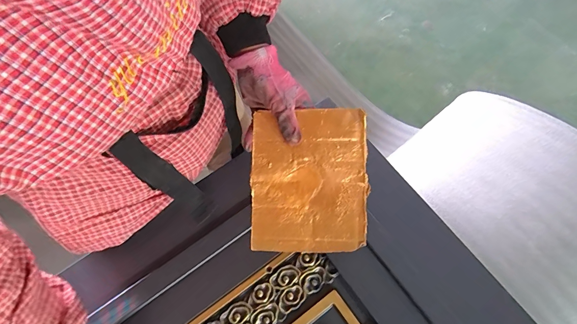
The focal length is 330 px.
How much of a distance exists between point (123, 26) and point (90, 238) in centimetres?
33.5

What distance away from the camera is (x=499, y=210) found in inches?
24.17

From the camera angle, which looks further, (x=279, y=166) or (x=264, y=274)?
(x=264, y=274)

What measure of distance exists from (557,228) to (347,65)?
122.3cm

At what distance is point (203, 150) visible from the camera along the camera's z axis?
428 mm

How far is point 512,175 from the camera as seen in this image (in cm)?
64.3

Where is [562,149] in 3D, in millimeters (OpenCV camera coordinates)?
(541, -26, 645)

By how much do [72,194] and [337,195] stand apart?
307 mm

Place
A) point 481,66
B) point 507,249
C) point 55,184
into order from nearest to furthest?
1. point 55,184
2. point 507,249
3. point 481,66

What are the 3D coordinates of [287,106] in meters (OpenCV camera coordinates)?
(-0.001, -0.065, 0.380)

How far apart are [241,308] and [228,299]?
25 mm

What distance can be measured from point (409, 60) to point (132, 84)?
1.480 meters

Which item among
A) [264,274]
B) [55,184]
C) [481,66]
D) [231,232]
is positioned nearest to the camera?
[55,184]

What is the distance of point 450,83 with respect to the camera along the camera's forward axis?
4.695ft

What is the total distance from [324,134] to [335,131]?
1.4cm

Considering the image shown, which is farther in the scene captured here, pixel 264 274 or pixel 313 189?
pixel 264 274

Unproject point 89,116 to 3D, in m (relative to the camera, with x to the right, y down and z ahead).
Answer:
(-0.146, -0.033, 0.240)

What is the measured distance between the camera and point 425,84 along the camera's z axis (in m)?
1.470

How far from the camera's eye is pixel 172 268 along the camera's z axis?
0.647 metres

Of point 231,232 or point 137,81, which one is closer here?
point 137,81

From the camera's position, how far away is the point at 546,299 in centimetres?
53.4

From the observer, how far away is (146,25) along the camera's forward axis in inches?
8.78

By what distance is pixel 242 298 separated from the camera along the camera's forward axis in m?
0.491
